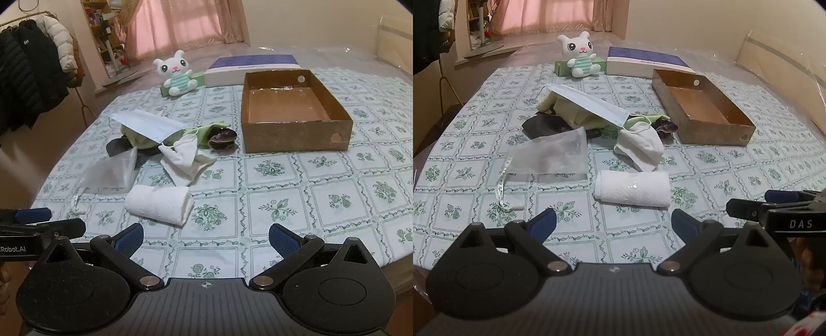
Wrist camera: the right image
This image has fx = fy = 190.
[request] Guess how far point (x=616, y=113) is from the lens. (Unit: m)
[reply] 0.368
[request] I'd like the distance from the camera to point (x=450, y=142). (Unit: m)
[reply] 0.344
[request] How far does the blue face mask at (x=588, y=103) lie from the point of view of this shot? (Unit: m)
[reply] 0.356
[request] checking depth order, the white cloth mask at (x=641, y=148) or the green carton at (x=560, y=68) nearer the camera?
[reply] white cloth mask
